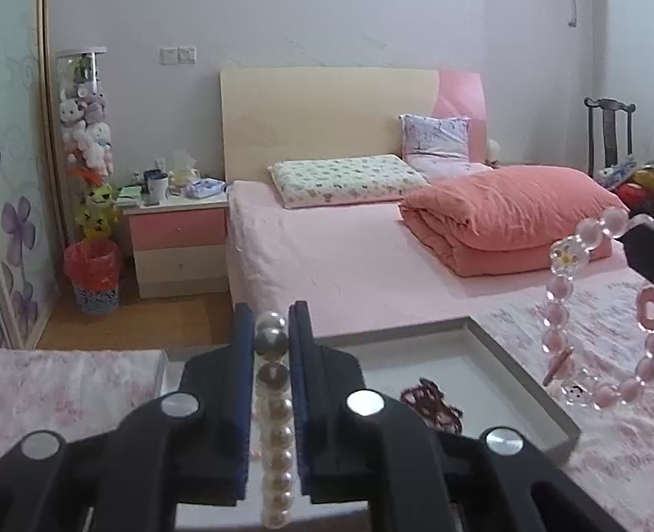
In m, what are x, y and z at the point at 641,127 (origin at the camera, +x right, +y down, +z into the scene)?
(2.136, -0.816, 2.380)

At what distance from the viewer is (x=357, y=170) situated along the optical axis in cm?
206.9

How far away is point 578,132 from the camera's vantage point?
2.810 metres

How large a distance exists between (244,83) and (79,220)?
1036 millimetres

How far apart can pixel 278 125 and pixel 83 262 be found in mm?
1127

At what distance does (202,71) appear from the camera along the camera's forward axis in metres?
2.004

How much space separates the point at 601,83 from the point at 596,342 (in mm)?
3037

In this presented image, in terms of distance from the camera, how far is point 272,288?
1257 millimetres

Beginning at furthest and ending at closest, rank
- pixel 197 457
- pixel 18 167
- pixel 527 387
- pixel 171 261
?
1. pixel 171 261
2. pixel 18 167
3. pixel 527 387
4. pixel 197 457

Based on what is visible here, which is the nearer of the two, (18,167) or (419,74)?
(18,167)

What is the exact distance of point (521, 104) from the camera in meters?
2.585

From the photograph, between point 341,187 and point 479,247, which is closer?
point 479,247

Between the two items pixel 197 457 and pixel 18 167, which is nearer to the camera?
pixel 197 457

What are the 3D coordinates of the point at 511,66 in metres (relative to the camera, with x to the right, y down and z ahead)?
(1.187, -1.187, 2.466)

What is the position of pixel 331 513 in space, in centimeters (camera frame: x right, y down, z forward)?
(0.7, 15.6, 25.5)

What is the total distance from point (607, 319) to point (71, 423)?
628 millimetres

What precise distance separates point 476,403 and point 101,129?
196.5 centimetres

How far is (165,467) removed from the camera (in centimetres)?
6.4

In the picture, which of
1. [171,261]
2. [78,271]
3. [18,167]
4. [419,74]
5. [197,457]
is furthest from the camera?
[419,74]

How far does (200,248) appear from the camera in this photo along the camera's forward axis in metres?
1.966

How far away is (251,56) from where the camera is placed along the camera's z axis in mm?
2042

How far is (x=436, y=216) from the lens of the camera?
4.983 ft

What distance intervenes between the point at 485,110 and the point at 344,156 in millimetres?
914
